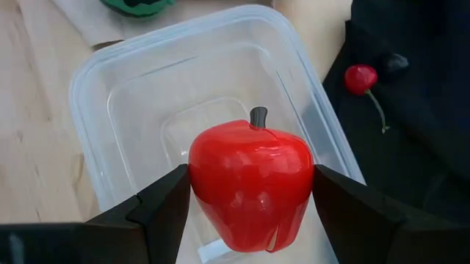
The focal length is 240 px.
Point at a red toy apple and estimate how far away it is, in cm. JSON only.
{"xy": [250, 182], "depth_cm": 9.1}
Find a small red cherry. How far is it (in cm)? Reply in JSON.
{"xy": [360, 78], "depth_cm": 19.9}
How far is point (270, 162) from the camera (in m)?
0.093
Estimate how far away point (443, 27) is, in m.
0.205
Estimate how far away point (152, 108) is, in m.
0.204
